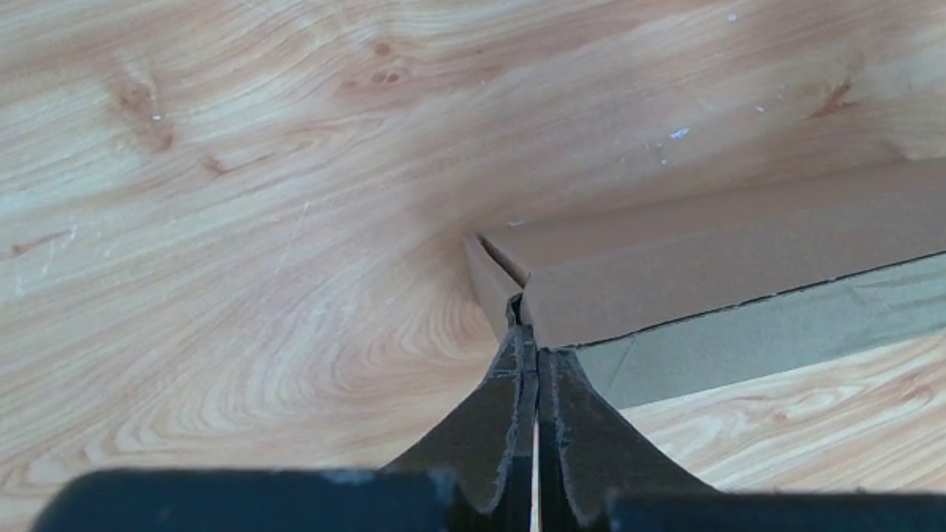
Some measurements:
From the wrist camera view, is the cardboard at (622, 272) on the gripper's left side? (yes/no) no
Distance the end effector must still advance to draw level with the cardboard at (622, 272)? ~1.4 cm
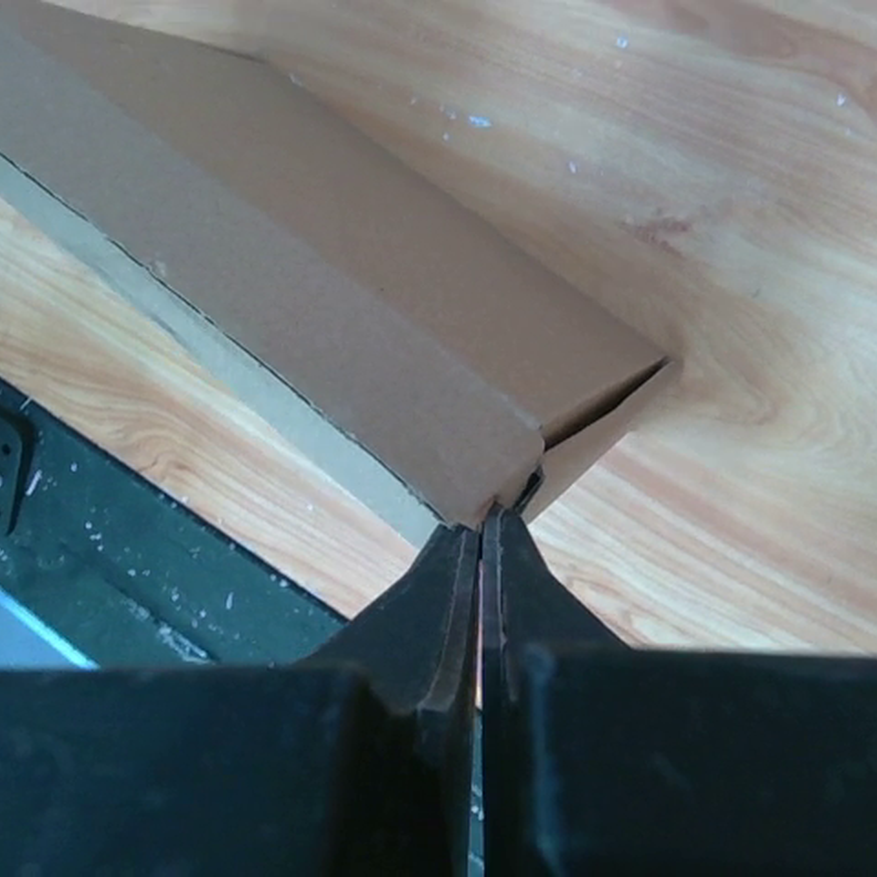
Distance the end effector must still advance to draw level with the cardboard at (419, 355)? ~2.8 cm
